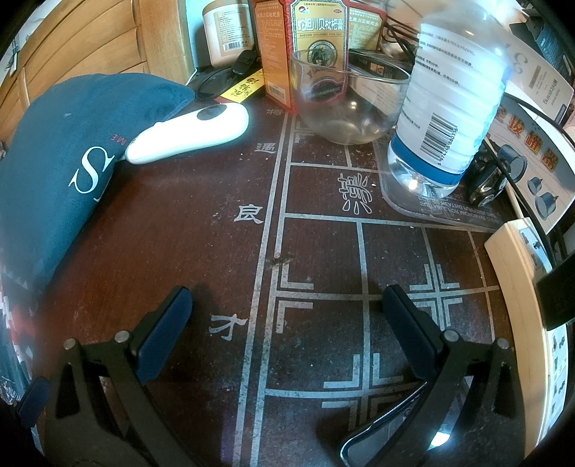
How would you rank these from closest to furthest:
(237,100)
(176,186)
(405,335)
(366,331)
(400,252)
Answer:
1. (405,335)
2. (366,331)
3. (400,252)
4. (176,186)
5. (237,100)

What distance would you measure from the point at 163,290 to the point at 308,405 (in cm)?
9.6

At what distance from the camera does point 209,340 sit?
9.4 centimetres

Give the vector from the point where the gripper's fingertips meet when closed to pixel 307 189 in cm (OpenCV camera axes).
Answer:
(1.5, -6.3, 1.7)

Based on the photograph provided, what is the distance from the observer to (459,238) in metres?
0.121

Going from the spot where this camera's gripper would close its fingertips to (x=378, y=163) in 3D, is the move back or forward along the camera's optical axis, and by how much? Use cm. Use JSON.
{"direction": "forward", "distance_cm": 3.3}

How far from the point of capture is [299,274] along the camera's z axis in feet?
0.370

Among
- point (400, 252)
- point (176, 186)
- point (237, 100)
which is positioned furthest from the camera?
point (237, 100)

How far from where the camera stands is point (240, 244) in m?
0.124

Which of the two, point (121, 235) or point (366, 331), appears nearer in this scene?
point (366, 331)

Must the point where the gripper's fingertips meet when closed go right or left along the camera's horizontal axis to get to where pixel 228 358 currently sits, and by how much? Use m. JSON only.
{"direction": "left", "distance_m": 0.027}

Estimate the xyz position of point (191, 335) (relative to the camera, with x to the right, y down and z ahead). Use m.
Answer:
(-0.046, 0.054, 0.095)

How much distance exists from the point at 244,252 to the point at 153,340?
0.230ft

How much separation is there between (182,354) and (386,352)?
0.331ft

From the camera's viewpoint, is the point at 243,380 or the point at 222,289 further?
the point at 222,289

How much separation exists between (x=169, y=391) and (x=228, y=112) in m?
0.199

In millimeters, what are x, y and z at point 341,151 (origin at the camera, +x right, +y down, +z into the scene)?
(48, -64, 170)

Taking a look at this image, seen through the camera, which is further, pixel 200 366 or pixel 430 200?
pixel 430 200

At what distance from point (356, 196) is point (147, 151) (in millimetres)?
179

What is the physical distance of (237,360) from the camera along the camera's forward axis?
8.9 cm

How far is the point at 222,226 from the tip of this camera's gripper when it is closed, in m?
0.054

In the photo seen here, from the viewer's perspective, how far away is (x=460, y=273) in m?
0.107

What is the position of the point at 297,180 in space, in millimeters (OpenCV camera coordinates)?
(9, -34, 151)

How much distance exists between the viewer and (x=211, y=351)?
0.091 m

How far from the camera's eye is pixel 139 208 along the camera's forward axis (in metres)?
0.142

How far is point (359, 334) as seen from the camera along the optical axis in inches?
3.71

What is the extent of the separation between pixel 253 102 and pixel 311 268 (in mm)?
208
